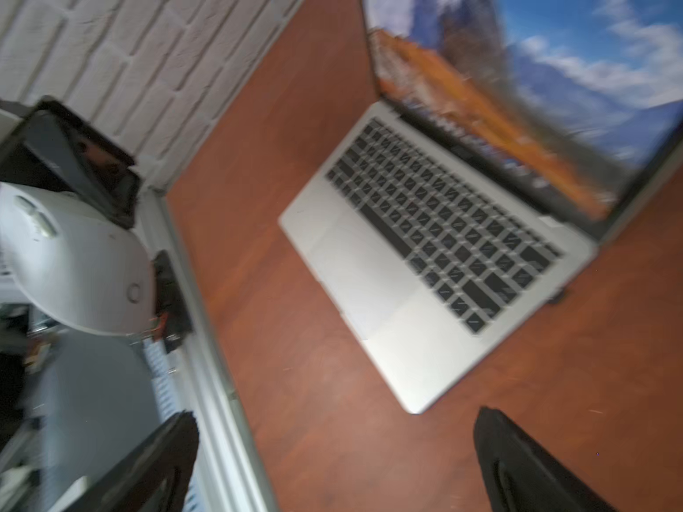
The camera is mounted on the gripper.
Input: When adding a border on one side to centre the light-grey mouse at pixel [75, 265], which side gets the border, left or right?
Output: Left.
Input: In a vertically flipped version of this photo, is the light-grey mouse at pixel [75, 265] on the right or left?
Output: Left.
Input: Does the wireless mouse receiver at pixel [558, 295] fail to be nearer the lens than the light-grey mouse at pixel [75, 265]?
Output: Yes.
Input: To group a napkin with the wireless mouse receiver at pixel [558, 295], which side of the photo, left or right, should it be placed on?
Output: Right.
